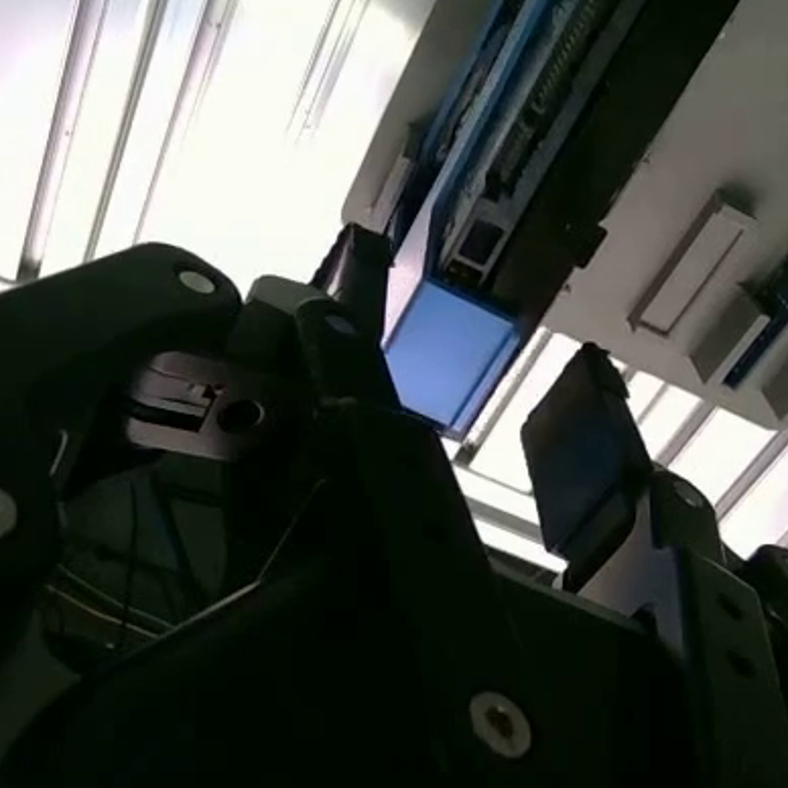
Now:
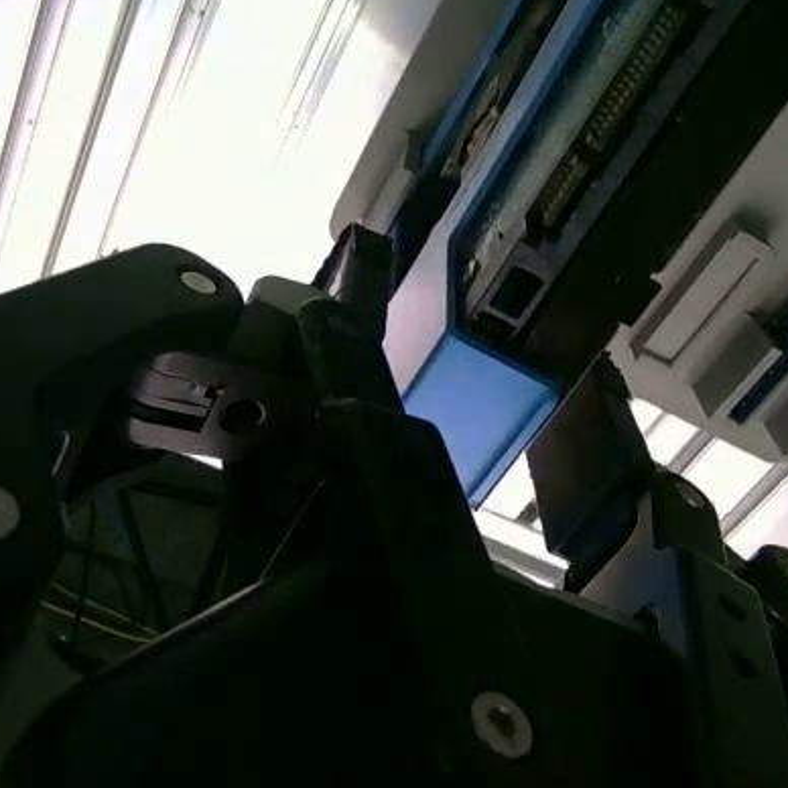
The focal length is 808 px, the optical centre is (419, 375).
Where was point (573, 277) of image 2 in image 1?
[530, 226]
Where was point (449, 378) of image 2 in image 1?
[427, 321]
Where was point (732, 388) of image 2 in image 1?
[724, 355]
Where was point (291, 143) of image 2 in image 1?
[303, 141]
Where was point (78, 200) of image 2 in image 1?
[112, 203]
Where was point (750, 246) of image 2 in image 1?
[735, 219]
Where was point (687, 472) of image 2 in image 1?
[692, 441]
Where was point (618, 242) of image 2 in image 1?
[566, 194]
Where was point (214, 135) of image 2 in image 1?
[233, 137]
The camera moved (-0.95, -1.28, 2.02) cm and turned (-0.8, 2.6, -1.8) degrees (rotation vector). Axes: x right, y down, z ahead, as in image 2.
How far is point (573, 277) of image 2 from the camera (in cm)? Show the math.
Same point in image 1: (530, 226)
Lens distortion: small
Without the rotation = (530, 226) rotated by (0.8, -2.6, 1.8) degrees = (498, 218)
Shift in x = 498 - 573 = -75 px
Pixels from centre = 498 - 419 = 79 px
Depth = (focal length * move right - pixels from centre * move ahead) / shift = (808 * (-0.95) - 79 * 2.02) / (-75) = (-767.6 - 159.58) / (-75) = -927.18 / (-75) = 12.4 cm
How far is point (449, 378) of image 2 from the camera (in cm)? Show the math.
Same point in image 1: (427, 321)
Lens distortion: small
Without the rotation = (427, 321) rotated by (0.8, -2.6, 1.8) degrees = (392, 309)
Shift in y = 309 - 378 = -69 px
Pixels from centre = 309 - 375 = -66 px
Depth = (focal length * move down - pixels from centre * move ahead) / shift = (808 * (-1.28) - (-66) * 2.02) / (-69) = (-1034.24 - (-133.32)) / (-69) = -900.92 / (-69) = 13.1 cm
